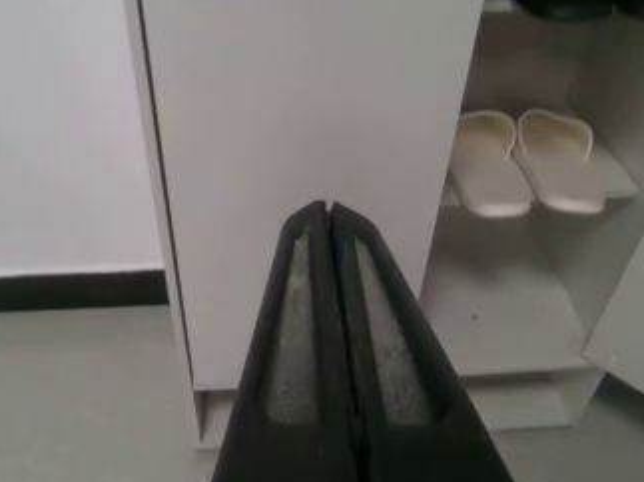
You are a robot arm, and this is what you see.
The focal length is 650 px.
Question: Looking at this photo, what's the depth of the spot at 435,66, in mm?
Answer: 492

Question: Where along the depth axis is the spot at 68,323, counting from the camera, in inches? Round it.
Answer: 37

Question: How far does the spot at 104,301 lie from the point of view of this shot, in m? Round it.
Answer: 0.95

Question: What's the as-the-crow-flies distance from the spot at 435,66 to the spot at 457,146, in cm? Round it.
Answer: 23

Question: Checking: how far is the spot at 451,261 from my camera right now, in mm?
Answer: 897

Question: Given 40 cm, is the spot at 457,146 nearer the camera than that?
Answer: No.

